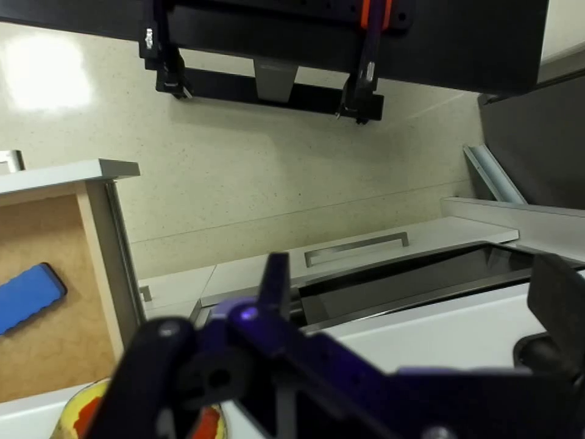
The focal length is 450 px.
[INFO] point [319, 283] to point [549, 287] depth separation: 72 cm
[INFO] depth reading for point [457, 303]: 52 cm
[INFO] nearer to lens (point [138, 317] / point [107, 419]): Point [107, 419]
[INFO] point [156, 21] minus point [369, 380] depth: 33 cm
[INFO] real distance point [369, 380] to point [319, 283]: 78 cm
